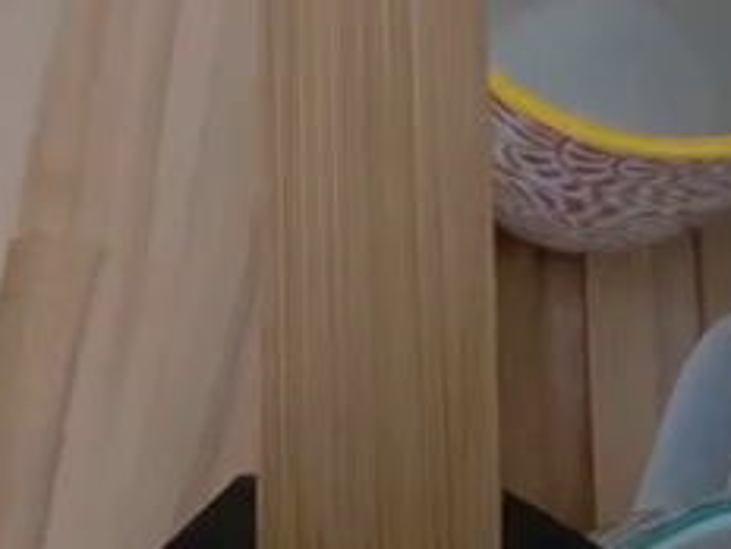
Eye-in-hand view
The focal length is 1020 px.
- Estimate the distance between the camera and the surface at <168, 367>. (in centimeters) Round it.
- about 25 centimetres
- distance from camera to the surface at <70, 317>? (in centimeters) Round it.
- about 25 centimetres
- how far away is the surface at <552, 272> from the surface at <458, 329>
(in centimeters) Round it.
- about 17 centimetres
